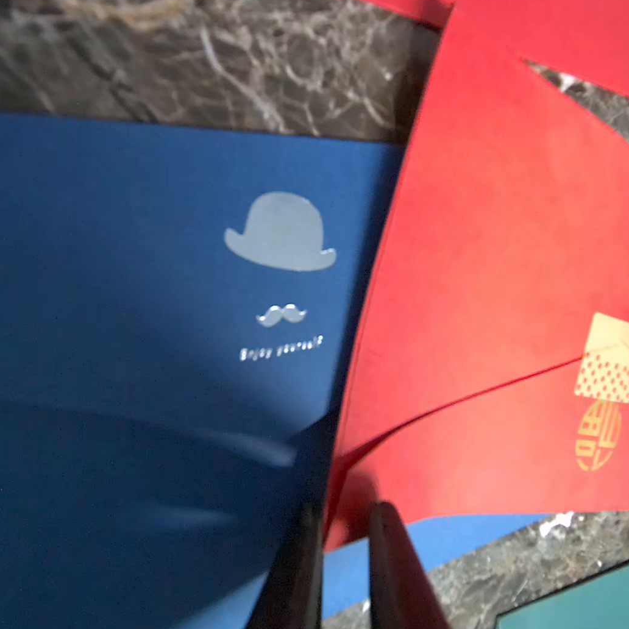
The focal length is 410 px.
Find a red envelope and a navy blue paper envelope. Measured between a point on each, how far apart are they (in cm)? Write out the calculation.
Red envelope: pixel (542, 231), depth ≈ 11.4 cm
Navy blue paper envelope: pixel (95, 266), depth ≈ 6.9 cm
Difference across the image ≈ 9.8 cm
Depth difference = 11.4 - 6.9 = 4.5 cm
Total distance = √(difference across the image² + depth difference²) = √(9.8² + 4.5²) = 10.8 cm
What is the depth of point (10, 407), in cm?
6.7
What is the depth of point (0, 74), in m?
0.06
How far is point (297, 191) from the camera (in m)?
0.08
